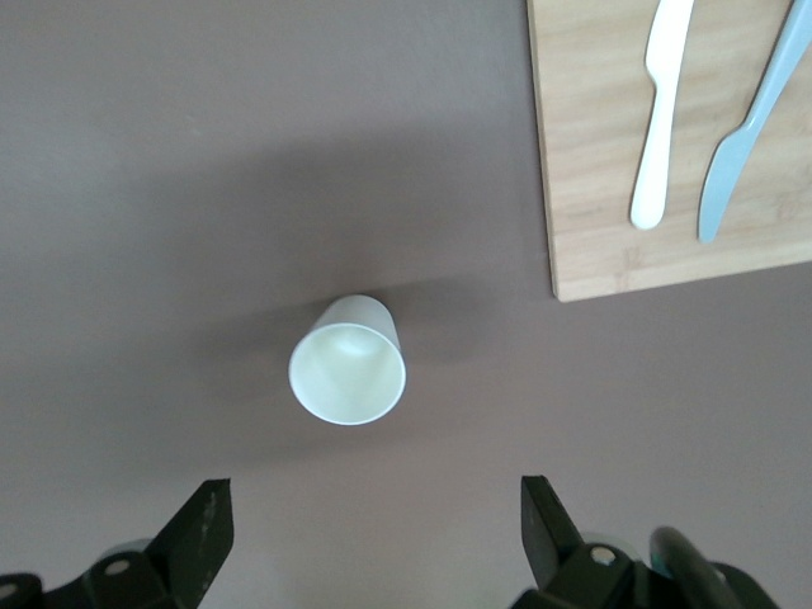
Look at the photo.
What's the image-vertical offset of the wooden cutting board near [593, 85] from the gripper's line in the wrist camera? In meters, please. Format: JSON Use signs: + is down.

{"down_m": -0.185}

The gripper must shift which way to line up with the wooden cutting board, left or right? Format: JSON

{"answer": "right"}

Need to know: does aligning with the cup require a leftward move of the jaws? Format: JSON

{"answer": true}

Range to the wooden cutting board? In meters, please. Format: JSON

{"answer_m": 0.320}

